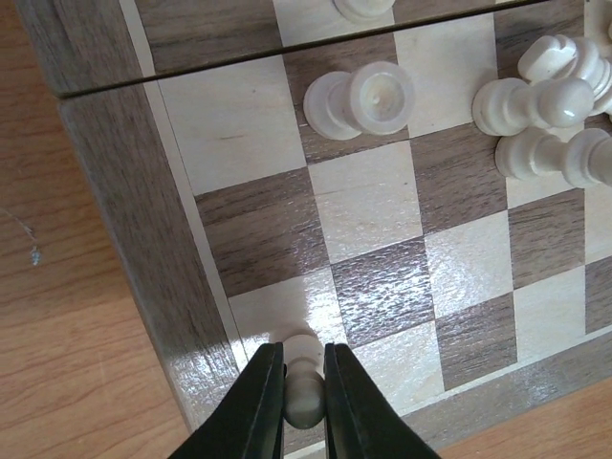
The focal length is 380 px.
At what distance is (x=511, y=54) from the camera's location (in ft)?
0.351

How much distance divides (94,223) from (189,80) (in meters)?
0.057

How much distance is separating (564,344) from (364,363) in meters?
0.082

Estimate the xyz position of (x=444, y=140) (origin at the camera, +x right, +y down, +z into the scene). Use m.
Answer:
(0.041, -0.027, 0.108)

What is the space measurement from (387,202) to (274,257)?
0.036 metres

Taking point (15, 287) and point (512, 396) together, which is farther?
point (512, 396)

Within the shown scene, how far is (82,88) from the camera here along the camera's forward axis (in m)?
0.084

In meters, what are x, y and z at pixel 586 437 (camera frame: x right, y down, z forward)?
(0.149, 0.108, 0.195)

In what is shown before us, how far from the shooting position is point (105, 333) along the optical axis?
12.4 centimetres

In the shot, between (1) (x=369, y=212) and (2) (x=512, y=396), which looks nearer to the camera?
(1) (x=369, y=212)

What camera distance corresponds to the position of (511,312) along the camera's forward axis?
0.130 metres

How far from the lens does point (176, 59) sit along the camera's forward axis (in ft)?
0.287

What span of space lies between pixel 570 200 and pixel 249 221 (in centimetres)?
10.8

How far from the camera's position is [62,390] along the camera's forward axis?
0.409 ft

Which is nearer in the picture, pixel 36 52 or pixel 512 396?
pixel 36 52

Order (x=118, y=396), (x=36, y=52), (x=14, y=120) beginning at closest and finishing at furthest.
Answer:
(x=36, y=52) → (x=14, y=120) → (x=118, y=396)

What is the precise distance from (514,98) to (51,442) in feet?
0.593

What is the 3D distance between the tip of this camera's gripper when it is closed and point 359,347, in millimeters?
29

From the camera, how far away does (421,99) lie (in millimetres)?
104

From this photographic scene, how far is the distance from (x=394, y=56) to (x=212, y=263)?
0.074 metres

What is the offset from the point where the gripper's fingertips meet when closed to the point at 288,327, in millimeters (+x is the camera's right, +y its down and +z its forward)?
(-5, -6, 15)

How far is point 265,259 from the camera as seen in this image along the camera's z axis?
0.104 meters

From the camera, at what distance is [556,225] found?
126 mm

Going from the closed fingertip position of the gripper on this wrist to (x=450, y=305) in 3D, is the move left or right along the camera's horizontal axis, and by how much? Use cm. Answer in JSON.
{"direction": "right", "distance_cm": 4.8}

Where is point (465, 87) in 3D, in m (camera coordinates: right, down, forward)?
(0.046, -0.041, 0.106)

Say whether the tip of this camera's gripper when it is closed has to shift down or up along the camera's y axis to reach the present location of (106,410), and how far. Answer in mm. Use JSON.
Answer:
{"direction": "down", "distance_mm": 28}

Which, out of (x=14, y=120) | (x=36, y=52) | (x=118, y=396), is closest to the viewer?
(x=36, y=52)
